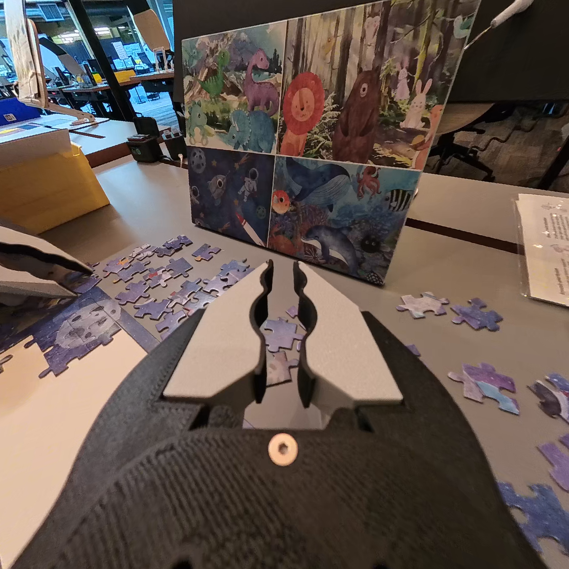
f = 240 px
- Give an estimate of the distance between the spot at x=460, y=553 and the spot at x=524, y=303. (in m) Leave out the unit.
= 0.269
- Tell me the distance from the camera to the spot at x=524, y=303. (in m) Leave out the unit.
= 0.221
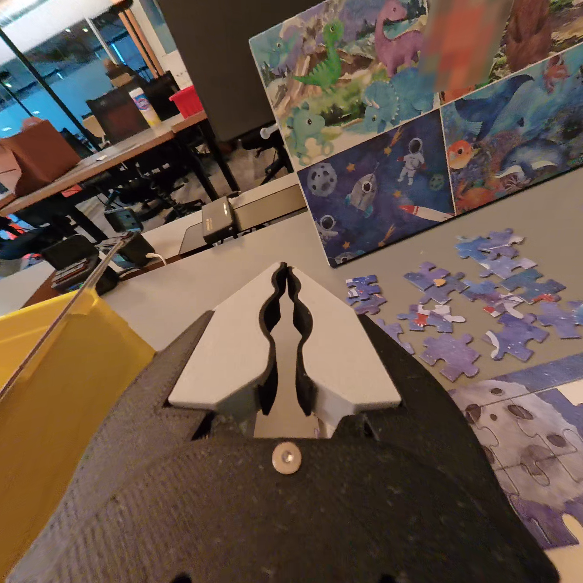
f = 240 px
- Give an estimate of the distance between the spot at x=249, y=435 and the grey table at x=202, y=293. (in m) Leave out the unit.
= 0.212
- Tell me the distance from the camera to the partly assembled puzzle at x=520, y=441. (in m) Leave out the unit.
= 0.142
